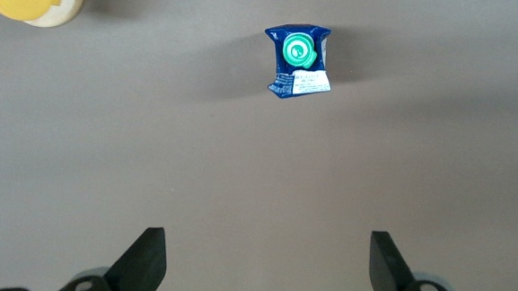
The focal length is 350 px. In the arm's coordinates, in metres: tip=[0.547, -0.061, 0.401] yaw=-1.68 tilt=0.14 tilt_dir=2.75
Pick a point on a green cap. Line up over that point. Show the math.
Green cap: pixel (300, 54)
Going straight down, the gripper lands at: (293, 101)
Offset right in the picture ≈ 0.014 m
Offset up in the picture ≈ 0.083 m
Picture right, in the arm's axes = (cos(yaw), sin(yaw)) = (cos(-1.68), sin(-1.68)) = (-0.109, -0.994)
Picture up, in the arm's axes = (-sin(yaw), cos(yaw)) = (0.994, -0.109)
Move = offset right * picture right + offset up * picture up = 0.014 * (-0.109, -0.994) + 0.083 * (0.994, -0.109) = (0.081, -0.023) m
Goal = tip + move = (0.547, -0.061) + (0.081, -0.023) = (0.628, -0.084) m
Distance to move = sqrt(0.081^2 + (-0.023)^2) = 0.084 m
Lined up before moving (within 0.02 m)? 0.084 >= 0.02, so no
